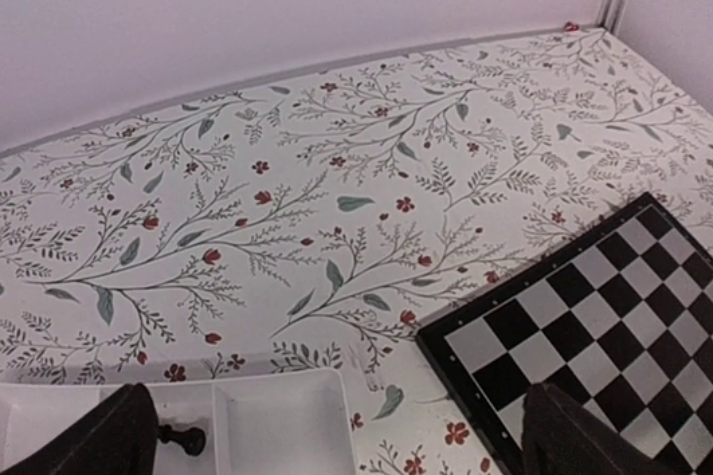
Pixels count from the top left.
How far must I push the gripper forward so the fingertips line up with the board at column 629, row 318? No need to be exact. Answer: 157 millimetres
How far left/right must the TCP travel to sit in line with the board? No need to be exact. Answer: right 222 millimetres
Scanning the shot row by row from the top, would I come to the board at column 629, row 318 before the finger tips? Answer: yes
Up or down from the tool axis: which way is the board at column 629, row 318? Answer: down
